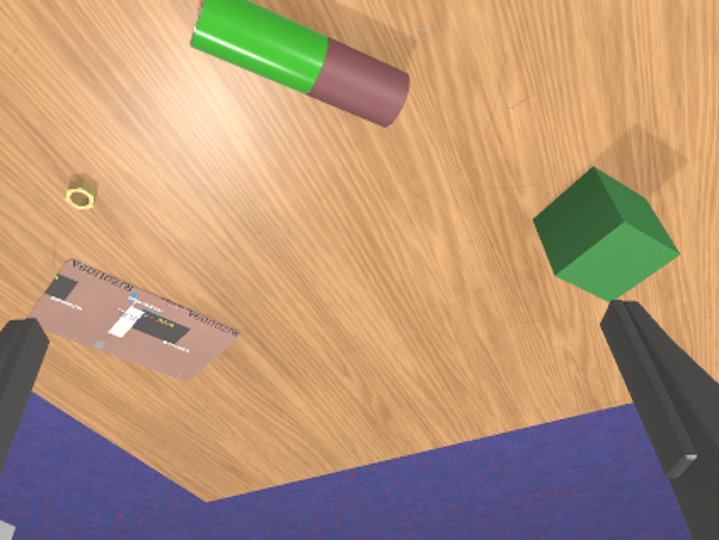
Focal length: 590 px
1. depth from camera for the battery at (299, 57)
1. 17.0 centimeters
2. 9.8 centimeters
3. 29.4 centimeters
1. 17.0 centimeters
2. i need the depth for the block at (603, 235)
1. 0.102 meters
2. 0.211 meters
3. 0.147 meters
2. 0.211 meters
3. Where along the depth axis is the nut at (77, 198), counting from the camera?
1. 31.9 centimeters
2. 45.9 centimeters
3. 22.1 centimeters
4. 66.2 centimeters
3. 22.1 centimeters
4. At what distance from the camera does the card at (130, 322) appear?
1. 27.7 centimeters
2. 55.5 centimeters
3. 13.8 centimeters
1. 27.7 centimeters
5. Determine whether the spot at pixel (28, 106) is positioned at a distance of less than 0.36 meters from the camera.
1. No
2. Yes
2. Yes
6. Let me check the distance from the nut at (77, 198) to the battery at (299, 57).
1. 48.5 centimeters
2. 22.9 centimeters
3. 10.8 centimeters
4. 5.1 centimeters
3. 10.8 centimeters
